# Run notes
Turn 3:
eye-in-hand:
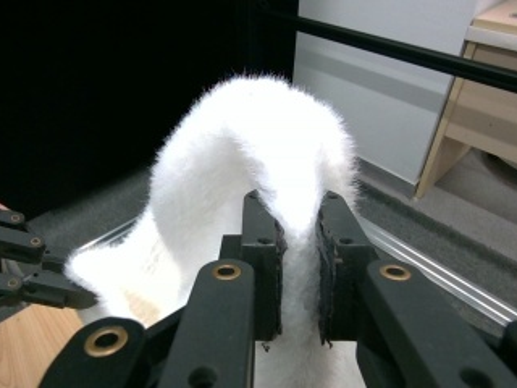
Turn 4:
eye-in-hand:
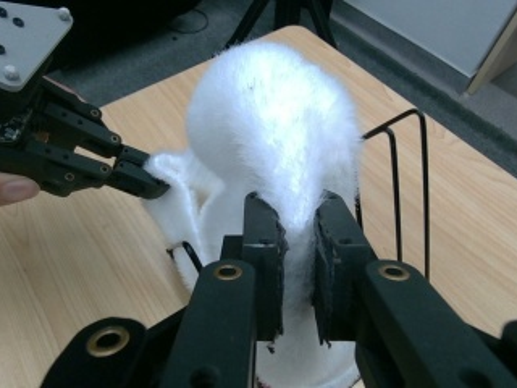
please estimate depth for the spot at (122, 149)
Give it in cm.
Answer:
24.8
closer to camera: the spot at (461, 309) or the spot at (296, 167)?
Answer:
spot at (296, 167)
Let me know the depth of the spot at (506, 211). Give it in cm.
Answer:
37.3
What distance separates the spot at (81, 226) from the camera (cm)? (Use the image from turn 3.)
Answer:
150.7
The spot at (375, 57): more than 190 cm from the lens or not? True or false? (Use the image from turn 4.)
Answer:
False
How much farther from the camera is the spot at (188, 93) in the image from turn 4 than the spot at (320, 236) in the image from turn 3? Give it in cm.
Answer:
37.9
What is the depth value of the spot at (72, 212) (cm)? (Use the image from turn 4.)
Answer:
36.7
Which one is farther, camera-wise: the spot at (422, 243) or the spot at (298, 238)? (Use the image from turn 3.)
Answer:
spot at (422, 243)
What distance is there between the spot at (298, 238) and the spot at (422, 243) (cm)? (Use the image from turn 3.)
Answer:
138.1
